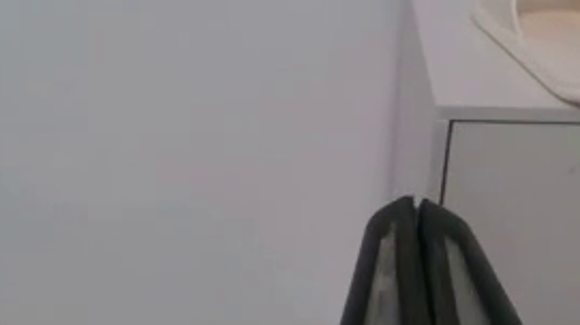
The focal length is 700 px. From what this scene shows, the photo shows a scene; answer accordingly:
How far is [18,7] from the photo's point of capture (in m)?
0.58

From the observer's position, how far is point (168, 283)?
697mm

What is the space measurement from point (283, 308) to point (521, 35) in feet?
1.34

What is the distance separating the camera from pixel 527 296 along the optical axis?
1.320 ft

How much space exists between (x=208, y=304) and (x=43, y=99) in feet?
0.82

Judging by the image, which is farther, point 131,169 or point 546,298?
point 131,169

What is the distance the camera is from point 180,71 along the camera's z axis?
594mm

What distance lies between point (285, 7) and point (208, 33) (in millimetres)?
65

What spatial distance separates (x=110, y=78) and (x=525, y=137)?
0.37 meters

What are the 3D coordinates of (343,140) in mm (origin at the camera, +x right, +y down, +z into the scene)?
(47, -18, 613)

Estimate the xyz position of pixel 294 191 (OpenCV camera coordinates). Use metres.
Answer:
(0.004, 0.028, 0.640)

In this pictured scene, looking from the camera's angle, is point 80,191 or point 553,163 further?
point 80,191

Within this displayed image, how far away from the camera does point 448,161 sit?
0.36 m

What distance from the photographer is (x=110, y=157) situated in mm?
634

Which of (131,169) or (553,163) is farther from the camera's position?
(131,169)

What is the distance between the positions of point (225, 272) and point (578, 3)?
1.355 ft

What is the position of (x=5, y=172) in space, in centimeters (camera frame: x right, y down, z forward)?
(-25.1, 1.1, 64.6)

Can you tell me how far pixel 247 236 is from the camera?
665 mm

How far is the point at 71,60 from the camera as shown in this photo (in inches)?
23.43

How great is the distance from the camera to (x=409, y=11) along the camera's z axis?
19.25 inches

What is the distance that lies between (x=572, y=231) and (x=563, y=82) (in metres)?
0.09
